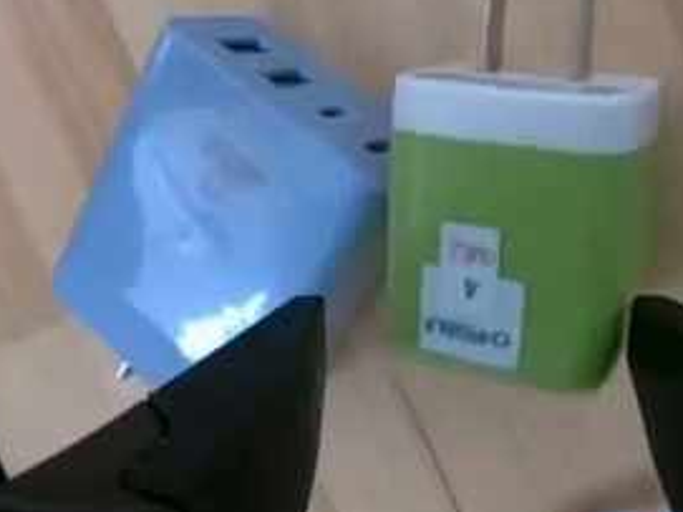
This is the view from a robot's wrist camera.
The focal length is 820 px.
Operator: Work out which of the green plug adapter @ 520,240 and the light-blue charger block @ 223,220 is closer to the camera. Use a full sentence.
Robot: In the comparison between the green plug adapter @ 520,240 and the light-blue charger block @ 223,220, the closer to the camera is the green plug adapter.
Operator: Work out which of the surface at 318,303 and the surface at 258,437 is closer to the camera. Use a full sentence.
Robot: In the comparison between the surface at 318,303 and the surface at 258,437, the closer to the camera is the surface at 258,437.
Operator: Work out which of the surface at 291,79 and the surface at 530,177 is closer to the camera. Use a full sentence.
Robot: In the comparison between the surface at 291,79 and the surface at 530,177, the closer to the camera is the surface at 530,177.
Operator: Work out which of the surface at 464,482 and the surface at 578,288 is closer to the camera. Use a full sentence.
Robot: In the comparison between the surface at 464,482 and the surface at 578,288, the closer to the camera is the surface at 578,288.
